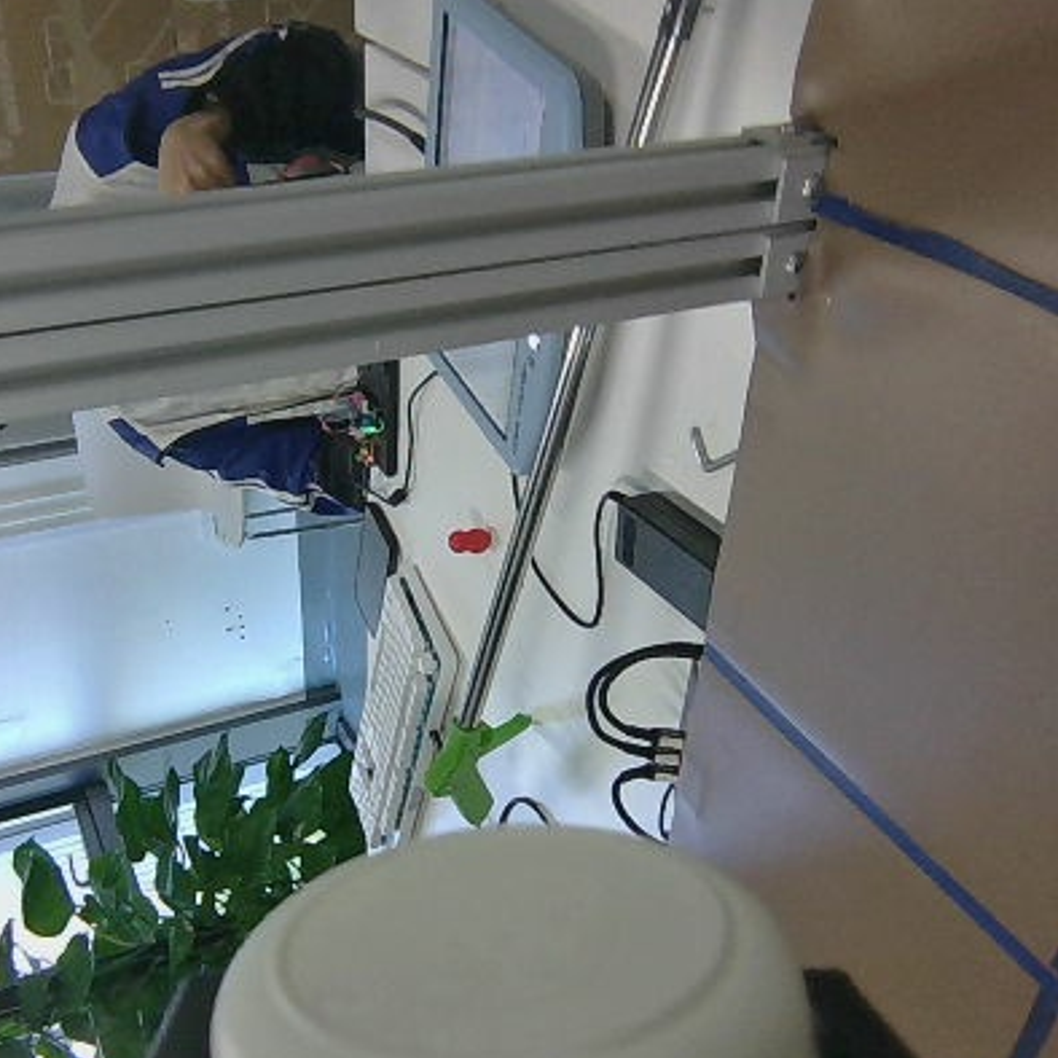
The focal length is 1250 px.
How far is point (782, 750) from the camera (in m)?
0.62
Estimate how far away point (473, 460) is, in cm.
106.8
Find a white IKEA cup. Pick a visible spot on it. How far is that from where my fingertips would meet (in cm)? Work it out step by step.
Where the fingertips would meet: at (513, 1027), depth ≈ 16.0 cm
White IKEA cup: at (514, 1021), depth ≈ 11.0 cm
Forward = object depth − fingertip depth = 11.0 − 16.0 = -5.0 cm
Right of the fingertips ≈ -0.4 cm
Down from the fingertips ≈ -1.9 cm
Total distance = √(forward² + right² + down²) = √((-5.0)² + (-0.4)² + (-1.9)²) = 5.4 cm
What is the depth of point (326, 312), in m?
0.44
